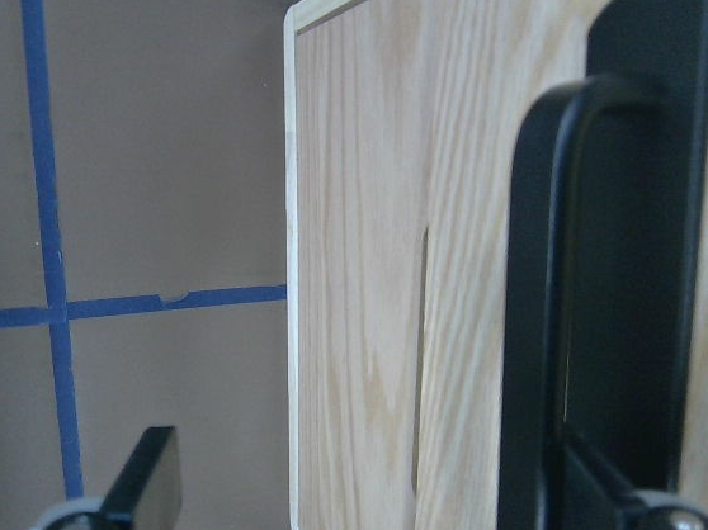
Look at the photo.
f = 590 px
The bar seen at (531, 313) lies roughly 6.0 cm from the fingertips.
